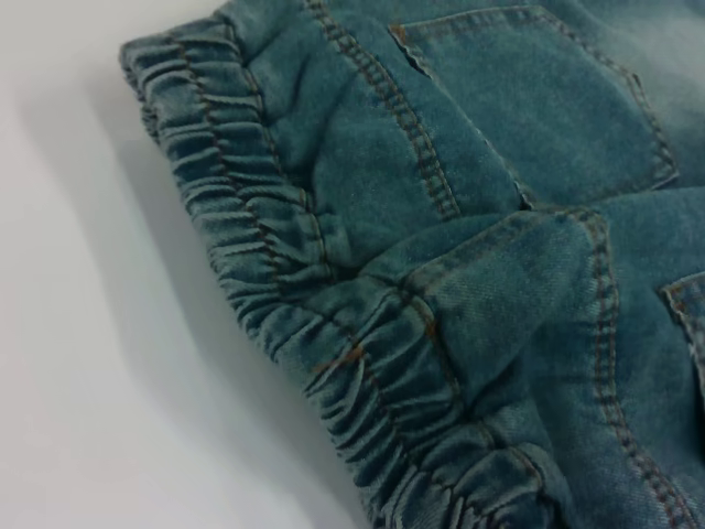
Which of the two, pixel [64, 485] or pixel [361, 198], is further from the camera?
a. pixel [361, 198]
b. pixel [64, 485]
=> a
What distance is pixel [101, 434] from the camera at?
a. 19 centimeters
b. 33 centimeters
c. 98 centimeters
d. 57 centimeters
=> a
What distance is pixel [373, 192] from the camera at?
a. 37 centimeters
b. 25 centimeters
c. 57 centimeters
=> b
